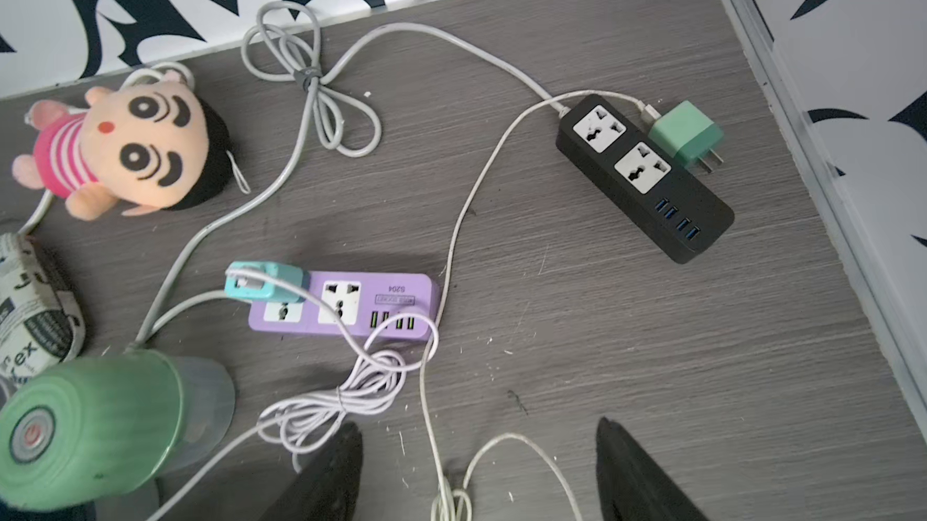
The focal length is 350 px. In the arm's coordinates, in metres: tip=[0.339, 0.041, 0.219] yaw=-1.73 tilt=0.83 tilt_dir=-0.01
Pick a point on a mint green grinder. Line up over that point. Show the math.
Mint green grinder: at (93, 436)
Where the gripper would land: (524, 397)
Offset right in the picture ≈ -0.242 m
Offset up in the picture ≈ -0.019 m
Picture right, in the arm's axes = (cos(yaw), sin(yaw)) = (cos(-1.73), sin(-1.73)) = (-0.159, -0.987)
Picture up, in the arm's axes = (-sin(yaw), cos(yaw)) = (0.987, -0.159)
Move = offset right · picture right + offset up · picture up = -0.242 · (-0.159, -0.987) + (-0.019) · (0.987, -0.159) = (0.020, 0.242) m
Goal = tip + move = (0.339, 0.041) + (0.020, 0.242) = (0.359, 0.283) m
Distance to move = √(0.020² + 0.242²) = 0.243 m
Lined up already (within 0.02 m)? 0.243 ≥ 0.02, so no
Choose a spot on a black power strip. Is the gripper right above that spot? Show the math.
Black power strip: at (647, 176)
Where the gripper would land: (524, 397)
Offset right in the picture ≈ 0.110 m
Offset up in the picture ≈ 0.165 m
Picture right, in the arm's axes = (cos(yaw), sin(yaw)) = (cos(-1.73), sin(-1.73)) = (-0.159, -0.987)
Picture up, in the arm's axes = (-sin(yaw), cos(yaw)) = (0.987, -0.159)
Move = offset right · picture right + offset up · picture up = 0.110 · (-0.159, -0.987) + 0.165 · (0.987, -0.159) = (0.145, -0.135) m
Goal = tip + move = (0.339, 0.041) + (0.145, -0.135) = (0.484, -0.094) m
Distance to move = √(0.145² + (-0.135)²) = 0.198 m
Lined up (within 0.02 m)? 0.198 ≥ 0.02, so no
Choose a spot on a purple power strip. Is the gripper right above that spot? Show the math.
Purple power strip: at (348, 304)
Where the gripper would land: (524, 397)
Offset right in the picture ≈ -0.141 m
Offset up in the picture ≈ 0.066 m
Picture right, in the arm's axes = (cos(yaw), sin(yaw)) = (cos(-1.73), sin(-1.73)) = (-0.159, -0.987)
Picture up, in the arm's axes = (-sin(yaw), cos(yaw)) = (0.987, -0.159)
Move = offset right · picture right + offset up · picture up = -0.141 · (-0.159, -0.987) + 0.066 · (0.987, -0.159) = (0.088, 0.129) m
Goal = tip + move = (0.339, 0.041) + (0.088, 0.129) = (0.427, 0.170) m
Distance to move = √(0.088² + 0.129²) = 0.156 m
Lined up (within 0.02 m)? 0.156 ≥ 0.02, so no
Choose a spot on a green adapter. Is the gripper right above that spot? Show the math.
Green adapter: at (686, 133)
Where the gripper would land: (524, 397)
Offset right in the picture ≈ 0.150 m
Offset up in the picture ≈ 0.205 m
Picture right, in the arm's axes = (cos(yaw), sin(yaw)) = (cos(-1.73), sin(-1.73)) = (-0.159, -0.987)
Picture up, in the arm's axes = (-sin(yaw), cos(yaw)) = (0.987, -0.159)
Move = offset right · picture right + offset up · picture up = 0.150 · (-0.159, -0.987) + 0.205 · (0.987, -0.159) = (0.178, -0.181) m
Goal = tip + move = (0.339, 0.041) + (0.178, -0.181) = (0.517, -0.140) m
Distance to move = √(0.178² + (-0.181)²) = 0.254 m
Lined up (within 0.02 m)? 0.254 ≥ 0.02, so no
